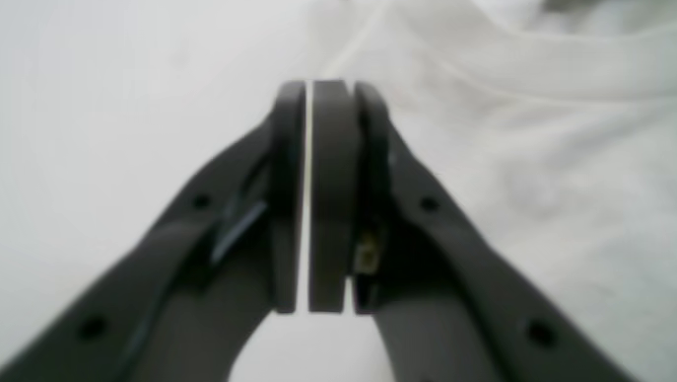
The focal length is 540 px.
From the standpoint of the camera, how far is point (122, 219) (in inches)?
7.98

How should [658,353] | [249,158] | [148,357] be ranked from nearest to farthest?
[148,357]
[249,158]
[658,353]

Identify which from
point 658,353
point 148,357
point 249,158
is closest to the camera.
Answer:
point 148,357

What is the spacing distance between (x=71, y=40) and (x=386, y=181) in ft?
0.625

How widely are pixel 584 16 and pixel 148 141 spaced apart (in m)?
0.174

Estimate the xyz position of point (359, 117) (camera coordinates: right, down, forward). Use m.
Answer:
(0.004, -0.014, 0.103)

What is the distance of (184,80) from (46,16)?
7.5 centimetres

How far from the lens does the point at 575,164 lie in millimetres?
186

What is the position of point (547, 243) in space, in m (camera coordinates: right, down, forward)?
(0.070, 0.017, 0.184)

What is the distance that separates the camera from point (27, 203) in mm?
211

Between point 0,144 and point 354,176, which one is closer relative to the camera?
point 354,176

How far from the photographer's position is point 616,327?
0.172m

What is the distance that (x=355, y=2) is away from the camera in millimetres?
211

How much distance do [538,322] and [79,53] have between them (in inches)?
8.55

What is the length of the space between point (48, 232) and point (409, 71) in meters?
0.154

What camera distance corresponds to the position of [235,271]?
8.7cm

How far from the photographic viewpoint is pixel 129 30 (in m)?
0.219

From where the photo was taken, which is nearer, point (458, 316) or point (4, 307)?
point (458, 316)

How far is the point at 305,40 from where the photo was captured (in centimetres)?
21.2

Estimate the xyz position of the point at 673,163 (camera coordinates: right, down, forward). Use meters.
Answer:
(0.110, -0.009, 0.180)

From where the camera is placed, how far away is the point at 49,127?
8.48 inches

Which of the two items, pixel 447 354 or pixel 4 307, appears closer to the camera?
pixel 447 354

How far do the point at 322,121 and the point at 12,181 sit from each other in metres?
0.174
